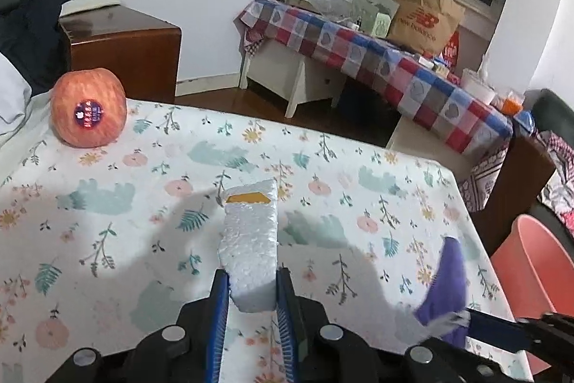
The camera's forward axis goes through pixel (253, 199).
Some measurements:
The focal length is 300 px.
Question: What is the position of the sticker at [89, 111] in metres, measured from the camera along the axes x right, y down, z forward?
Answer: (-0.142, -0.080, 0.218)

